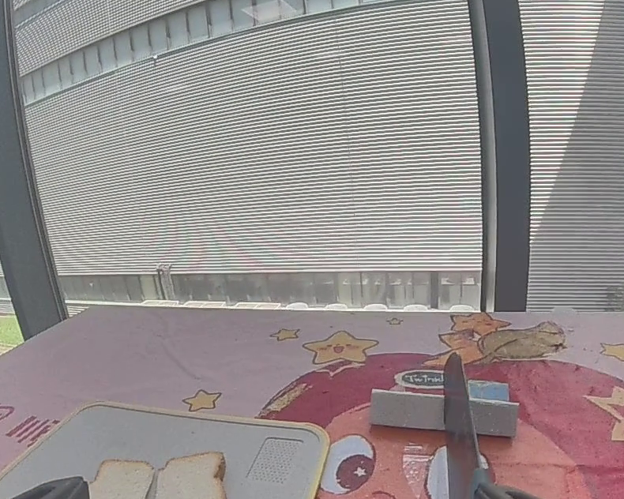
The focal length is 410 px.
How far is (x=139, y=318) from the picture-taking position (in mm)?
602

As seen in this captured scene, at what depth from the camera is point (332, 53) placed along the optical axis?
0.866 metres

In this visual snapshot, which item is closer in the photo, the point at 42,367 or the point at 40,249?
the point at 42,367

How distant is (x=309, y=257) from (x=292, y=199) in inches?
5.66

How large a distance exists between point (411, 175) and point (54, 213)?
1.123 m

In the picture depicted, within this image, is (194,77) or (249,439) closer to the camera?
(249,439)

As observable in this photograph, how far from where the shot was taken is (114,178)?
1119mm

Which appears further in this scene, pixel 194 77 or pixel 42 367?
pixel 194 77

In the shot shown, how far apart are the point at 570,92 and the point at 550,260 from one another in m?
0.339

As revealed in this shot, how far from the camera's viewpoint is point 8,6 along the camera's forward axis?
1.085m

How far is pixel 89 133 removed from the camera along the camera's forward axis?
1.108 m

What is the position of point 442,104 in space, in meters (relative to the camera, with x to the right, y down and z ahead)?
(0.267, -0.295, 0.811)

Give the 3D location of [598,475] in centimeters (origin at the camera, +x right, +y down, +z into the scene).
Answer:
(19.4, 14.5, 22.2)

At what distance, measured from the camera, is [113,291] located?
123.1 centimetres

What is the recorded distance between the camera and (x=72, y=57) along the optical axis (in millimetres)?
1062

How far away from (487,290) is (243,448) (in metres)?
0.715

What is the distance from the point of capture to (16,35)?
43.76 inches

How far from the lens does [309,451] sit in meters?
0.285

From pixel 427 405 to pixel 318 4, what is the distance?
0.860m

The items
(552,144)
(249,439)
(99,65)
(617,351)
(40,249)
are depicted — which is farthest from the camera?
(40,249)

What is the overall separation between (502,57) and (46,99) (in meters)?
1.266

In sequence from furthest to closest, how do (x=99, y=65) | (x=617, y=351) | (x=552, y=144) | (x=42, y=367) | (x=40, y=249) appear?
(x=40, y=249), (x=99, y=65), (x=552, y=144), (x=42, y=367), (x=617, y=351)

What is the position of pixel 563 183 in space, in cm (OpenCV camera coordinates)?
(50.3, -13.7, 76.3)
